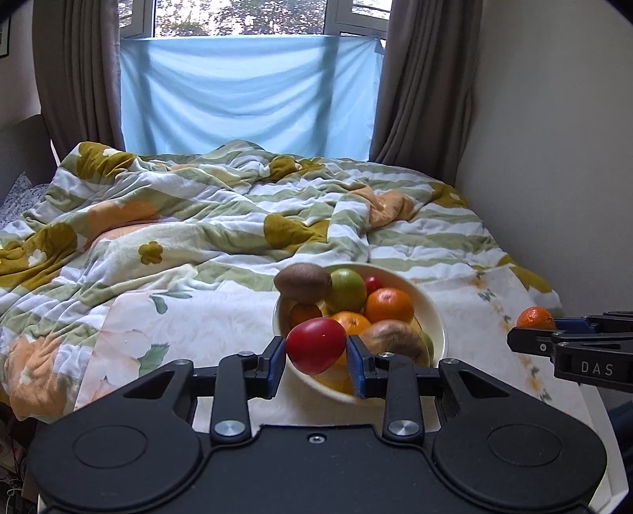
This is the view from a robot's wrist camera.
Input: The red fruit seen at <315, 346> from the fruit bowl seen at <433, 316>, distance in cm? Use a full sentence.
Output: A string stretched from the red fruit seen at <315, 346> to the fruit bowl seen at <433, 316> would measure 23.6 cm.
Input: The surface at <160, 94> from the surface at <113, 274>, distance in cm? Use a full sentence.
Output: A string stretched from the surface at <160, 94> to the surface at <113, 274> would measure 105.2 cm.
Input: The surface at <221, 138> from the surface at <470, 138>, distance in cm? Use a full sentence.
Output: A string stretched from the surface at <221, 138> to the surface at <470, 138> would measure 118.7 cm.
